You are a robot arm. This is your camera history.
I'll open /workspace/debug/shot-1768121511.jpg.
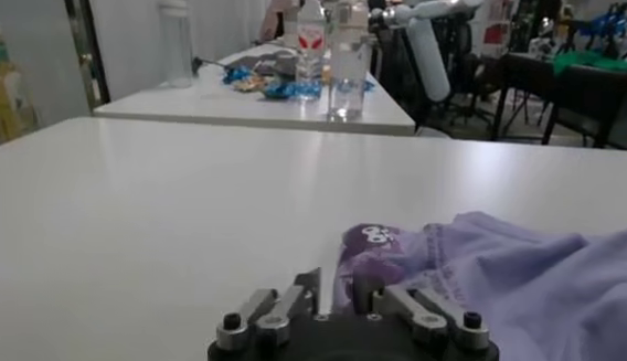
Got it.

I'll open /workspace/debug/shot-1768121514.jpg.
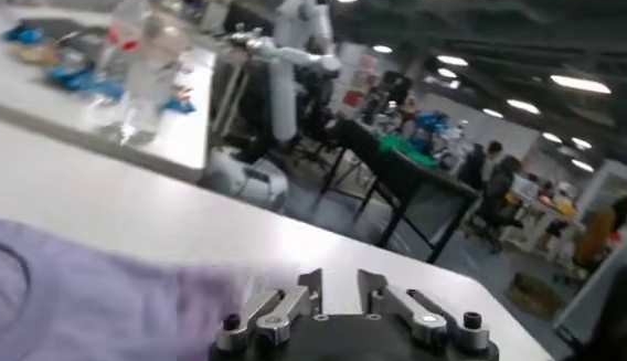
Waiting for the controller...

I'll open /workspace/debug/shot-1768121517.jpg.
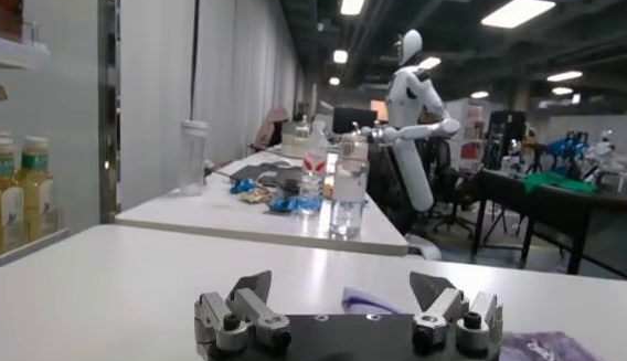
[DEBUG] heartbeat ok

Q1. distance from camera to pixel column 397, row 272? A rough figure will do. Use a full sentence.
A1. From the viewpoint of this photo, pixel column 397, row 272 is 56 cm away.

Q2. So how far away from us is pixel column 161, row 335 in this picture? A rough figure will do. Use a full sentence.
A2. Seen from the camera, pixel column 161, row 335 lies at a depth of 36 cm.

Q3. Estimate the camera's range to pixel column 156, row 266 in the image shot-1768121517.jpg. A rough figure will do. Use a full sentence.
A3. Pixel column 156, row 266 in the image shot-1768121517.jpg appears at a camera distance of 51 cm.

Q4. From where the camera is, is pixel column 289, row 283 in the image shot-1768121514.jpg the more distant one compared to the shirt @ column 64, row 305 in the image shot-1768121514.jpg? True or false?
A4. True

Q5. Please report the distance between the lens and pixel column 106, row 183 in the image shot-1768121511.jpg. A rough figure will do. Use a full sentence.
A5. The distance between the lens and pixel column 106, row 183 in the image shot-1768121511.jpg is 39 cm.

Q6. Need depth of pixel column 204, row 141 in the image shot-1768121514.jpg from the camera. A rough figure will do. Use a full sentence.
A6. Pixel column 204, row 141 in the image shot-1768121514.jpg is at a depth of 74 cm.

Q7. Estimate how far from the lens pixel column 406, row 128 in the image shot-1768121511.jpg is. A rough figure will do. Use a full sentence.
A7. The camera is separated from pixel column 406, row 128 in the image shot-1768121511.jpg by 63 cm.

